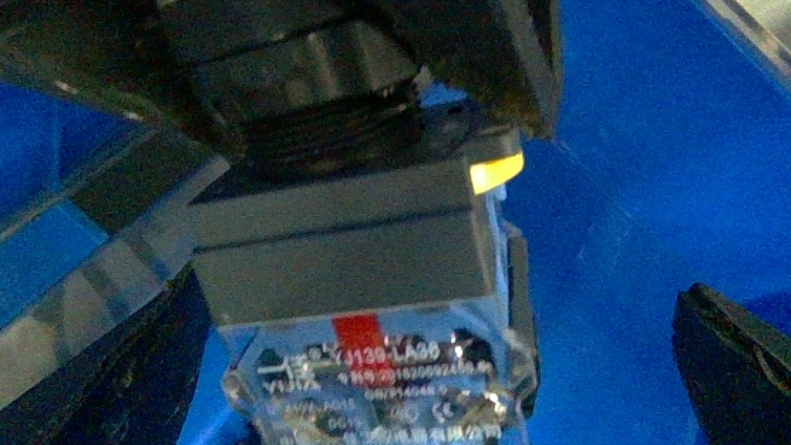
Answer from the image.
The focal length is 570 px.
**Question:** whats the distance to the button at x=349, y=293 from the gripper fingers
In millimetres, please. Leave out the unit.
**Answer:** 38

